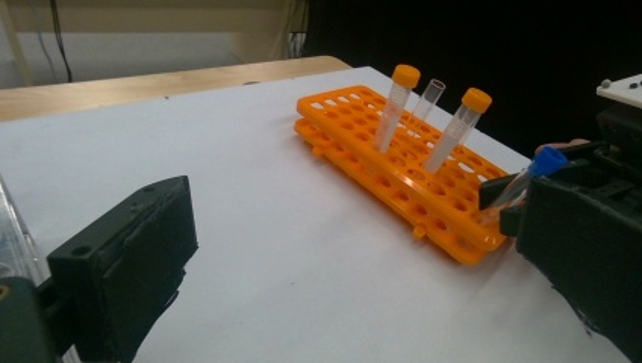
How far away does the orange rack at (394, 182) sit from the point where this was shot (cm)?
The orange rack at (394, 182) is at a depth of 30.5 centimetres.
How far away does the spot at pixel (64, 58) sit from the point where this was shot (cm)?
The spot at pixel (64, 58) is at a depth of 127.7 centimetres.
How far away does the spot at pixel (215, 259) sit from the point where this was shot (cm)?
The spot at pixel (215, 259) is at a depth of 24.5 centimetres.
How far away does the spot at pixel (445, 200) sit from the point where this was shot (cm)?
The spot at pixel (445, 200) is at a depth of 28.4 centimetres.
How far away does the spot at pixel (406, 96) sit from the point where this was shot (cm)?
The spot at pixel (406, 96) is at a depth of 27.8 centimetres.
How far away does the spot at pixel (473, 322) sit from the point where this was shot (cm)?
The spot at pixel (473, 322) is at a depth of 25.5 centimetres.
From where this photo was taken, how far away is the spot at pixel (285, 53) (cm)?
Looking through the camera, the spot at pixel (285, 53) is about 189.3 centimetres away.
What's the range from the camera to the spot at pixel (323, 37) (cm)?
As far as I can tell, the spot at pixel (323, 37) is 145.1 centimetres from the camera.
